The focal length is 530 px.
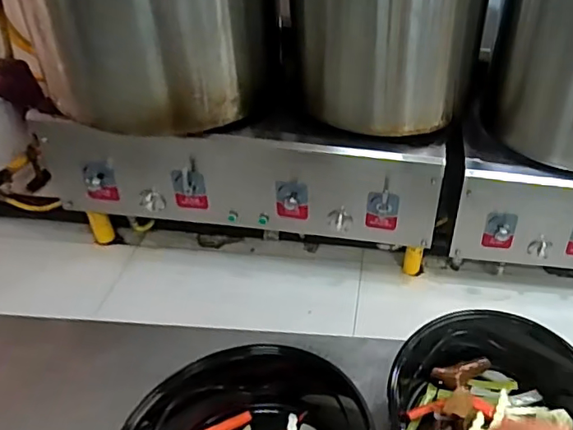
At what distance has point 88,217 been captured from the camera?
2.27 meters

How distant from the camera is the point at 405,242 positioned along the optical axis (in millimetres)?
1817

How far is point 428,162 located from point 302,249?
2.412ft

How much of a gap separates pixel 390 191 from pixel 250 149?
0.48 m

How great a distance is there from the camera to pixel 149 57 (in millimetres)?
1678

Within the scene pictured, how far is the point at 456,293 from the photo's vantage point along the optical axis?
75.88 inches

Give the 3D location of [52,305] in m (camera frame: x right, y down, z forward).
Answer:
(-0.848, 0.334, 2.304)

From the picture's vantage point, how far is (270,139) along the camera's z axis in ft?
5.86

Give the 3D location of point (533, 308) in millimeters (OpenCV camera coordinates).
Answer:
(894, 349, 1818)

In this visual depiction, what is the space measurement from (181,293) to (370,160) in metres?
0.80

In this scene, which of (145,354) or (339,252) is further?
(339,252)

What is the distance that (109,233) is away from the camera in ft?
7.54

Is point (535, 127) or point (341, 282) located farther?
point (341, 282)

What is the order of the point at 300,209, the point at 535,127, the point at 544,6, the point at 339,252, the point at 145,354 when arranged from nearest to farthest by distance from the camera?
the point at 145,354, the point at 544,6, the point at 535,127, the point at 300,209, the point at 339,252

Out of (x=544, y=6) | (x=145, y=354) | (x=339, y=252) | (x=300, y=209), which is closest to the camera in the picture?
(x=145, y=354)

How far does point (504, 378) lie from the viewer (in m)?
0.65

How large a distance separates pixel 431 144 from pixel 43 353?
3.916 ft

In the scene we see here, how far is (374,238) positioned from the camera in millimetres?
1836

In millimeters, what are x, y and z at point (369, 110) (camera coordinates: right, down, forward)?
(268, -334, 1677)

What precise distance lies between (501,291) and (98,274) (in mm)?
1565

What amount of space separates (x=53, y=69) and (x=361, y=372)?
142.9cm

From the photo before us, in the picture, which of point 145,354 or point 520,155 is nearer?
point 145,354

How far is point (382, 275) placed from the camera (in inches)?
79.15
